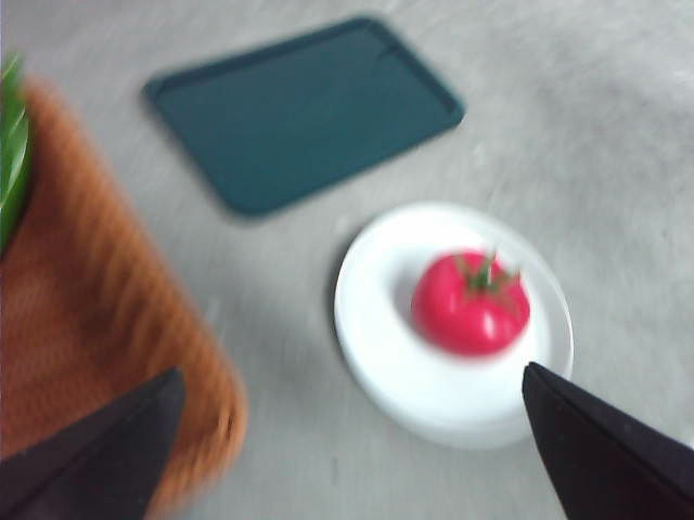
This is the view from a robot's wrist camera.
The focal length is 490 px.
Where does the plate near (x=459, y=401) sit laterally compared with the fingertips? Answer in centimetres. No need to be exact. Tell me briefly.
7cm to the right, more or less.

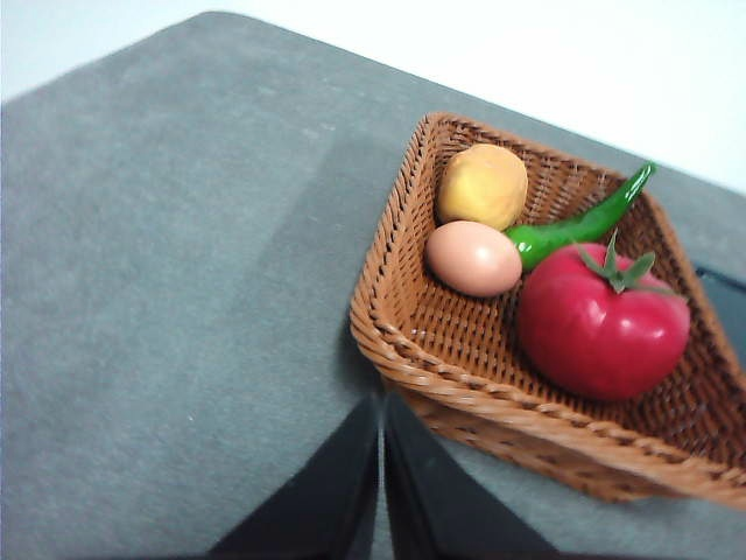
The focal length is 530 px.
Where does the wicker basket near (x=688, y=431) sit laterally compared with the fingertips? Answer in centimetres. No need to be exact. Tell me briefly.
15cm to the right, more or less.

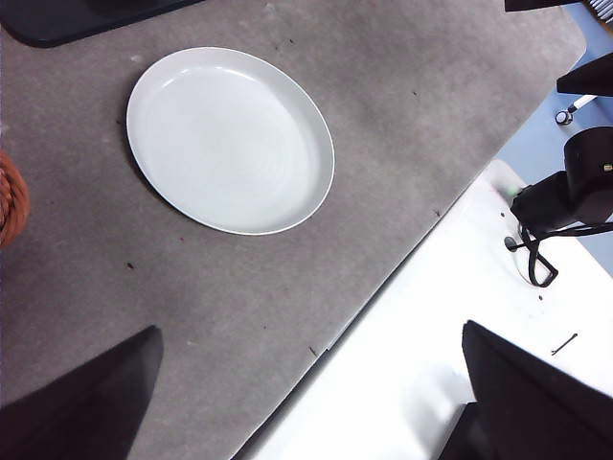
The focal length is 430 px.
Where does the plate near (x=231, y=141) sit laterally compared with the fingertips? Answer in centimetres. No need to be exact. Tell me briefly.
8cm to the left, more or less.

